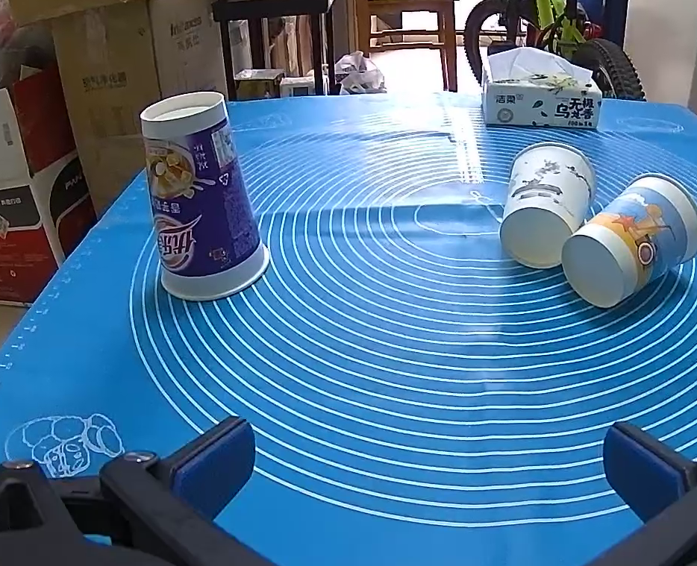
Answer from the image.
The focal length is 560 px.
1. Do you think the spot at pixel (x=283, y=48) or the spot at pixel (x=265, y=313) is closer to the camera?
the spot at pixel (x=265, y=313)
2. Estimate depth: the spot at pixel (x=583, y=315).
32.5 cm
3. Less than 5.9 cm from the camera: is that where the spot at pixel (x=121, y=490) is? Reply YES or NO.
NO
4. the depth at the spot at pixel (x=24, y=111)?
90.9 cm
